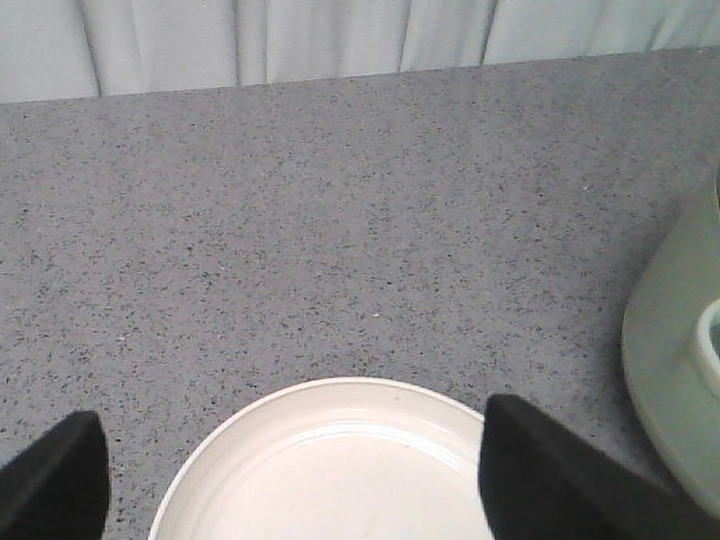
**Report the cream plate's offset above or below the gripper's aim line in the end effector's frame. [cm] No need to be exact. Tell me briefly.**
A correction of 15 cm down.

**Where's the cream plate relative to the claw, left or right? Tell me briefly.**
Hmm, right.

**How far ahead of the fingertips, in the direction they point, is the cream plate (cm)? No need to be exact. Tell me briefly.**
Estimated 15 cm.

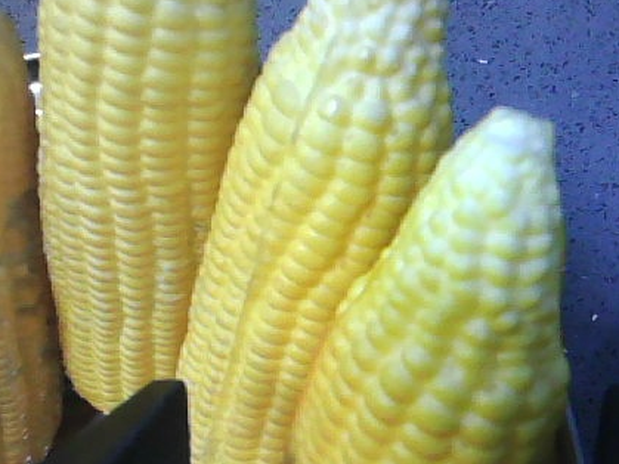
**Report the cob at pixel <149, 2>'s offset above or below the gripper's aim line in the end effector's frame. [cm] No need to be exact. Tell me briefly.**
A correction of 7 cm up.

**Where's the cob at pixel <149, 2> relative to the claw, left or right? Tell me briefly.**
Hmm, left.

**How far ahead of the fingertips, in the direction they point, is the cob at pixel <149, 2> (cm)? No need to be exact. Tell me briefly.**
Estimated 4 cm.

